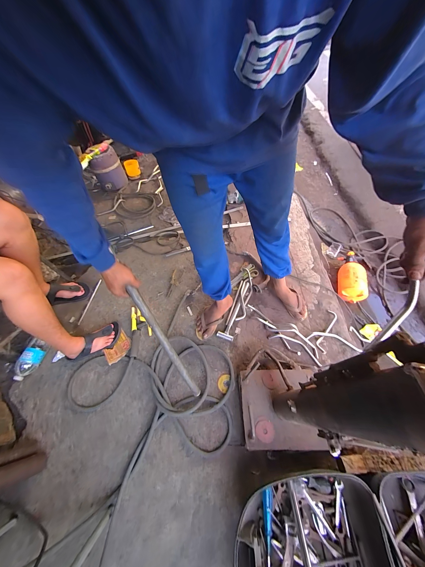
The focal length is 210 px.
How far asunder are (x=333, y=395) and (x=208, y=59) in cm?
48.1

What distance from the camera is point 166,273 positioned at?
1159mm

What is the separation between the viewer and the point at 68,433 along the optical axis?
746 mm

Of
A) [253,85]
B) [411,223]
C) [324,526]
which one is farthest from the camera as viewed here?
[324,526]

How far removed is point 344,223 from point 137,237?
1.41 metres

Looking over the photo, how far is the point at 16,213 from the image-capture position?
0.62m

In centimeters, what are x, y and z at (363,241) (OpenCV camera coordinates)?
(98.7, -27.7, 135.3)

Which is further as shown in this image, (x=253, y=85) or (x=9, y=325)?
(x=9, y=325)

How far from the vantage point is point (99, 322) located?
39.40 inches

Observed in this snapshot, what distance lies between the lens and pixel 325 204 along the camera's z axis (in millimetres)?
1581

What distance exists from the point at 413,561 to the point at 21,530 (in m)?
1.04

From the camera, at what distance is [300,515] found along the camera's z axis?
563mm

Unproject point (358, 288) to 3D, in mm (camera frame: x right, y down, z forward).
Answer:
(728, 22, 1028)

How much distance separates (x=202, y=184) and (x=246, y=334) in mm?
682

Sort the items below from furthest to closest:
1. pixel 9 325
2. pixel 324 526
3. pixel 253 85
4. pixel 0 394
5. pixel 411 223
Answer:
pixel 9 325 > pixel 0 394 > pixel 324 526 > pixel 411 223 > pixel 253 85

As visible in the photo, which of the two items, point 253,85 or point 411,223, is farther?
point 411,223

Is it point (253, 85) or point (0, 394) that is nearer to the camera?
point (253, 85)

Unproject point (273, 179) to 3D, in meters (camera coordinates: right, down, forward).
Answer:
(0.159, -0.269, 0.537)

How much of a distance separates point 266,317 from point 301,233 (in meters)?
0.61

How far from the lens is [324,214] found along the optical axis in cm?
151.5

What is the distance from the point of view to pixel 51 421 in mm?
762

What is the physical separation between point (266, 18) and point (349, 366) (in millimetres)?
414

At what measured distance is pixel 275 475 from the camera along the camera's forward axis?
0.66m
